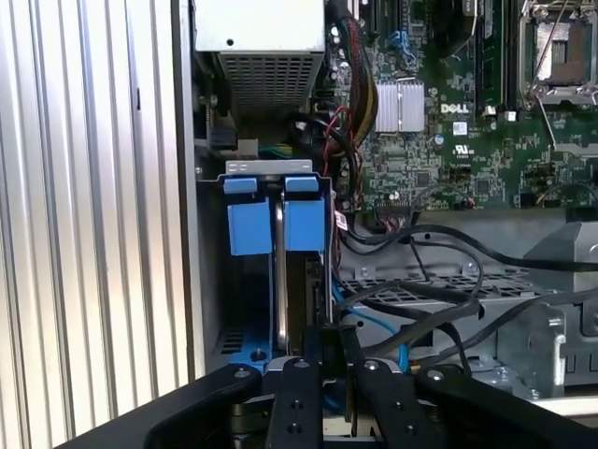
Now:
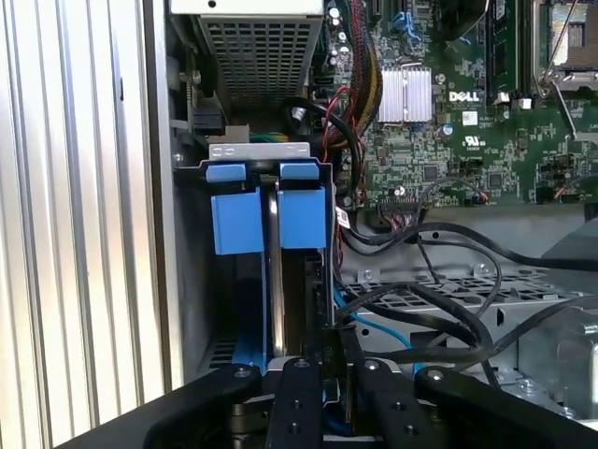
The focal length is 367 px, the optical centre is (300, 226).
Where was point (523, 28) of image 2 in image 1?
[509, 47]
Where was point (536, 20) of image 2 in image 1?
[522, 37]
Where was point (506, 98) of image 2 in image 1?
[493, 111]
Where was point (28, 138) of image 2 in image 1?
[53, 144]
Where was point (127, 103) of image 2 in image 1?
[143, 113]
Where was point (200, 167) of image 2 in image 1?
[218, 181]
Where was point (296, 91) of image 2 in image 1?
[300, 105]
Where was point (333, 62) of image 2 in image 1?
[333, 76]
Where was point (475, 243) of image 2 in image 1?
[463, 244]
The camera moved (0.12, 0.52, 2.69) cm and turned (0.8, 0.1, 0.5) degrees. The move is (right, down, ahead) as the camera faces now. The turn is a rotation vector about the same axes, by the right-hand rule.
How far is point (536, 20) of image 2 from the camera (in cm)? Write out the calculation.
Same point in image 1: (522, 37)
Lens distortion: small
Without the rotation = (522, 37) rotated by (-0.8, -0.1, -0.5) degrees = (518, 42)
Parallax in y = 42 - 20 = 22 px
Pixels from centre = 42 - 226 = -184 px
Depth = (focal length × move down - pixels from centre × move ahead) / parallax = (367 × 0.52 - (-184) × 2.69) / 22 = (190.84 - (-494.96)) / 22 = 685.8 / 22 = 31.2 cm
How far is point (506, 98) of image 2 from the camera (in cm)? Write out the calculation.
Same point in image 1: (493, 111)
Lens distortion: small
Without the rotation = (493, 111) rotated by (-0.8, -0.1, -0.5) degrees = (490, 115)
Parallax in y = 115 - 98 = 17 px
Pixels from centre = 115 - 226 = -111 px
Depth = (focal length × move down - pixels from centre × move ahead) / parallax = (367 × 0.52 - (-111) × 2.69) / 17 = (190.84 - (-298.59)) / 17 = 489.43 / 17 = 28.8 cm
